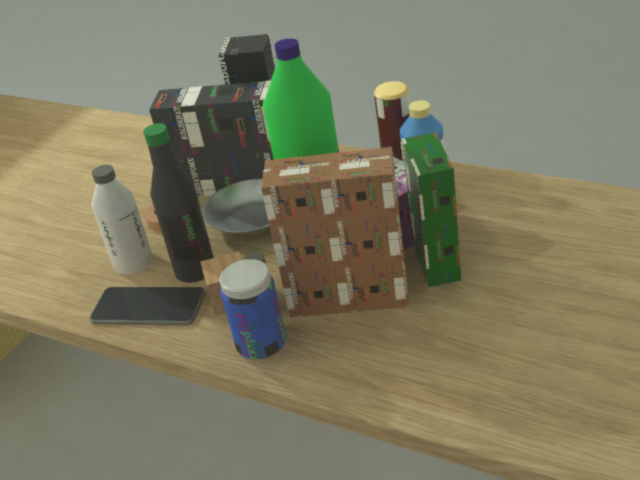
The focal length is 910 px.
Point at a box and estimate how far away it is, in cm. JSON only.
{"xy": [432, 208], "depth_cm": 112.0}
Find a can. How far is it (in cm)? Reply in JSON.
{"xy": [391, 114], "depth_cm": 136.2}
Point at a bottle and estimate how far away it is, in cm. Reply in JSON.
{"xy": [120, 222], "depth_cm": 126.1}
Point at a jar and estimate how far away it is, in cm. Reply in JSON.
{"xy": [252, 309], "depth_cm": 107.5}
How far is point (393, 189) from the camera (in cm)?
106.0
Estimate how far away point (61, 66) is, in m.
3.488
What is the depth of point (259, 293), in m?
1.071
